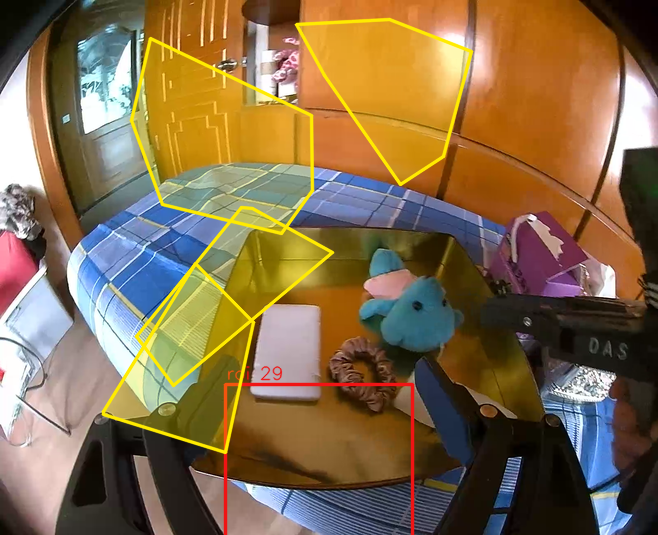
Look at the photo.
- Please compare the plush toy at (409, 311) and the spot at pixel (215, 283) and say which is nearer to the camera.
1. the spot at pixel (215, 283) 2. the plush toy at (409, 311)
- 2
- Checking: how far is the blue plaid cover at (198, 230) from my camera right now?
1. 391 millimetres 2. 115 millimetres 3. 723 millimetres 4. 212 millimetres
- 1
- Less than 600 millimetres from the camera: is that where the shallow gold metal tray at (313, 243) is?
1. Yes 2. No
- 1
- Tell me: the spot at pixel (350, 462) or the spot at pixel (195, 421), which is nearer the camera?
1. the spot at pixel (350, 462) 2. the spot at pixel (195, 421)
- 2
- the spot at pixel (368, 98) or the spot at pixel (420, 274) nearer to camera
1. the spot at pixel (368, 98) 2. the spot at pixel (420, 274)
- 2
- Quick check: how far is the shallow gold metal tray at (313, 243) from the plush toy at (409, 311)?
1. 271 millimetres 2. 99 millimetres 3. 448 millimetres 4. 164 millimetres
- 4
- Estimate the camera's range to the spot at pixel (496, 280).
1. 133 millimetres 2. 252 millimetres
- 2
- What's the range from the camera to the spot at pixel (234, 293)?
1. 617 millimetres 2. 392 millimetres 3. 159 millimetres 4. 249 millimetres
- 4
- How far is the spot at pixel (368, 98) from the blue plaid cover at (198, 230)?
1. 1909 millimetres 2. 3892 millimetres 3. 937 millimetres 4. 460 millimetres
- 4
